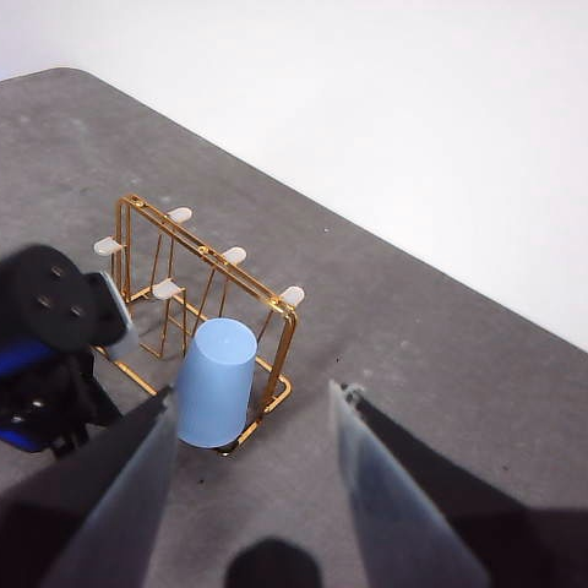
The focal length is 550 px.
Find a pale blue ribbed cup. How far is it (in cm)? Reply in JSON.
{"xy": [213, 382], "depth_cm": 47.6}
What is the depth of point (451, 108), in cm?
74.8
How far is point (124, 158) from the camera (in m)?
0.901
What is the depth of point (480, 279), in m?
0.851
